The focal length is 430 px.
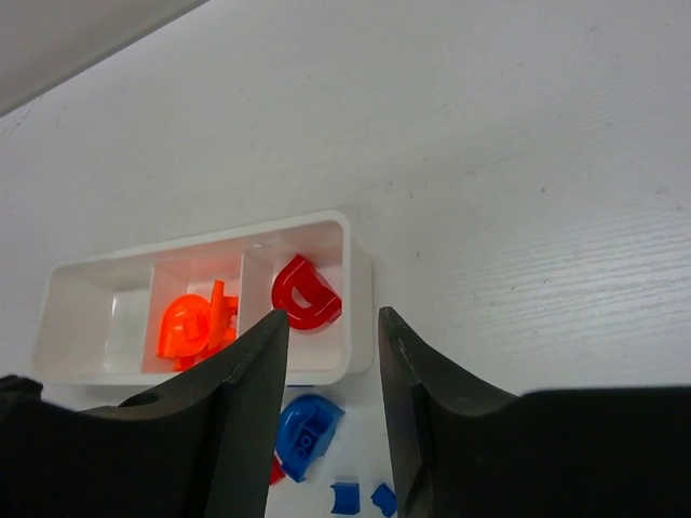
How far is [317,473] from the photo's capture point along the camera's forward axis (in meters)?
0.28

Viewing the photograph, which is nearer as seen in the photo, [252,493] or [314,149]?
[252,493]

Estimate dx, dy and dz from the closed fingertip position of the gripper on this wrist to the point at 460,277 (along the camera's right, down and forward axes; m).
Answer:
(0.077, -0.009, 0.122)

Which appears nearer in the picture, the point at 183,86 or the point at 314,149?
the point at 314,149

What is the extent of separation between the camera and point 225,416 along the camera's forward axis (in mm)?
73

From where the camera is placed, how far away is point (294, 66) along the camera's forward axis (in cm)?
38.5

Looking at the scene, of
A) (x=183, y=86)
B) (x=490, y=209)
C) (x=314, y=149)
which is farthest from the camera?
(x=183, y=86)

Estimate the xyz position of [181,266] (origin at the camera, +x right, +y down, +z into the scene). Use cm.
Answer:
(-13.0, 0.3, 33.4)

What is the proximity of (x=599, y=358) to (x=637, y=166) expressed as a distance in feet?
0.37

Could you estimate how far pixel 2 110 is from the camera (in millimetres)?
625

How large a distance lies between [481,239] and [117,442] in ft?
0.83

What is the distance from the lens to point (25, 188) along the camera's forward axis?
0.53m

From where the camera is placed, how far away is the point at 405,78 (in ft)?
1.08

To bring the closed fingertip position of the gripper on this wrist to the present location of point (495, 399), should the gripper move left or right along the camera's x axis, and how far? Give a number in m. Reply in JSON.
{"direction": "right", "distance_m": 0.029}

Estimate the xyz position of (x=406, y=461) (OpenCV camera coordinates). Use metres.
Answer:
(0.011, 0.036, 0.077)

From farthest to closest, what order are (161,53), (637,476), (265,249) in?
1. (161,53)
2. (265,249)
3. (637,476)

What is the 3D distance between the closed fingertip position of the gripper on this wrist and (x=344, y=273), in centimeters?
8.7

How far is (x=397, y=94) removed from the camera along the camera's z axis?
32.9 centimetres

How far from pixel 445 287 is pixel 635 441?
246 mm

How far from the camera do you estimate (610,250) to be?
0.785ft

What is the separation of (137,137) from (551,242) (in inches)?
16.65

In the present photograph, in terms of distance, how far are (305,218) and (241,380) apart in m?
0.18

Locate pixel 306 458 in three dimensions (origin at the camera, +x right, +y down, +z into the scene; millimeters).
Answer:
(-26, 121, 262)

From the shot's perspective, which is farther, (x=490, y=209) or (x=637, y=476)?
(x=490, y=209)

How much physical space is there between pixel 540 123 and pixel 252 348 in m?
0.25

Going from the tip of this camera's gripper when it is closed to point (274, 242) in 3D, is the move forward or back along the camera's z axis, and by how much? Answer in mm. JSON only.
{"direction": "forward", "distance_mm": 134}

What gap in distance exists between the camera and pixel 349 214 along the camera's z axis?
0.32m
